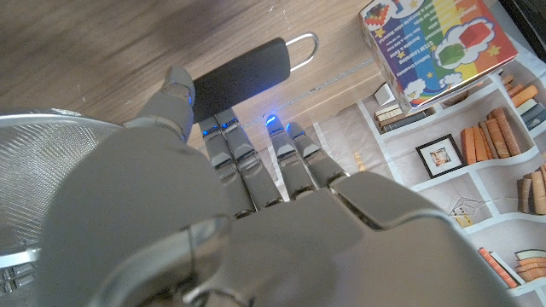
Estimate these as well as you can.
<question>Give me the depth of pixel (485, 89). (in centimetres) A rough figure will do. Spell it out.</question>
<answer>Forty-eight centimetres.</answer>
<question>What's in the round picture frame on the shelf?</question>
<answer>The picture frame on the shelf is square-shaped, not round.</answer>
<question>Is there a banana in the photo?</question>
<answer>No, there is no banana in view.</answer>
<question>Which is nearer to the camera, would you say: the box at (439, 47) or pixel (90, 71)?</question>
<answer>Pixel (90, 71).</answer>
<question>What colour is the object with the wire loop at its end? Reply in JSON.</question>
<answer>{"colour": "black"}</answer>
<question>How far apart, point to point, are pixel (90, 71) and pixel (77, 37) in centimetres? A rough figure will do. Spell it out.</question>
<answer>Three centimetres.</answer>
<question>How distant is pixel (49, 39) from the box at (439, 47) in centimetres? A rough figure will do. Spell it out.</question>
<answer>Thirty-four centimetres.</answer>
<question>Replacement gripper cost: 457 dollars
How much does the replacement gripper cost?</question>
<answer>457 dollars</answer>
